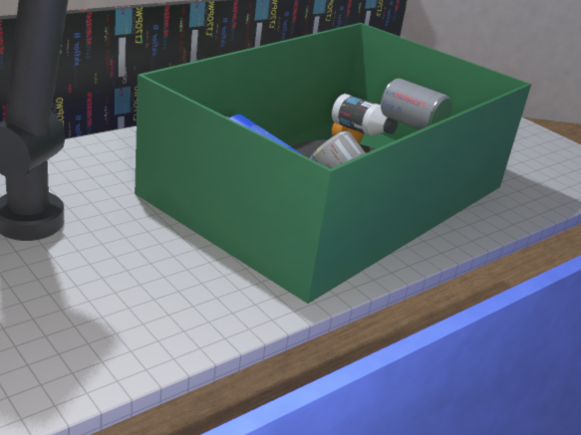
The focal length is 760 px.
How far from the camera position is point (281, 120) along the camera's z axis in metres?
1.552

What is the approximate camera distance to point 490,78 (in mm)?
1462

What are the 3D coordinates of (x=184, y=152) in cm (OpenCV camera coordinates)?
(-16.6, -10.2, 119.8)

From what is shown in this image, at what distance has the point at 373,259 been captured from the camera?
1223 millimetres

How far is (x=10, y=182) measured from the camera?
1.136m

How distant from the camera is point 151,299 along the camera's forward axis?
1.081 m

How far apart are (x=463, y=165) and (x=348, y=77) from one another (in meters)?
0.432

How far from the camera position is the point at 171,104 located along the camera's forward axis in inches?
46.49

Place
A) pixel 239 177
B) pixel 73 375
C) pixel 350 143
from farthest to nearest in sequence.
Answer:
pixel 350 143 → pixel 239 177 → pixel 73 375

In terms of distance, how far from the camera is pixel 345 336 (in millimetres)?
2427

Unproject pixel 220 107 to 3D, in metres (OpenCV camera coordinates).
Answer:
(-0.128, -0.202, 1.392)

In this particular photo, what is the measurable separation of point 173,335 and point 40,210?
32.2cm

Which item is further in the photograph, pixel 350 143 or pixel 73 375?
pixel 350 143

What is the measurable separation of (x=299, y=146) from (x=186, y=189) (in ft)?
1.213

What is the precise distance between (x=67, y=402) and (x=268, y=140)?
1.425 feet

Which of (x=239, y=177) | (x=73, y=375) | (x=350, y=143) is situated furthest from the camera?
(x=350, y=143)

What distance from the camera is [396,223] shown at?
4.036 feet

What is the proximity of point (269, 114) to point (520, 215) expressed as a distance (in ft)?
1.706

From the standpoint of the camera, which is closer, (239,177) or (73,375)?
(73,375)

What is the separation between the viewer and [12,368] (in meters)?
0.930

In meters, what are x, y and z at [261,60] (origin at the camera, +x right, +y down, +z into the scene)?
(-0.054, -0.294, 1.423)

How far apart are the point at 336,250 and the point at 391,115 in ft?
1.253
